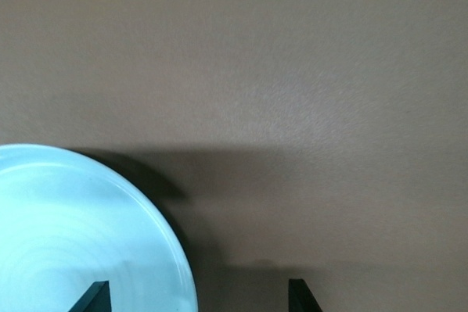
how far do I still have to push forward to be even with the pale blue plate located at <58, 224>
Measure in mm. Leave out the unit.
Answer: 20
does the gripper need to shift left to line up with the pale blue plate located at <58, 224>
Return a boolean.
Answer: true
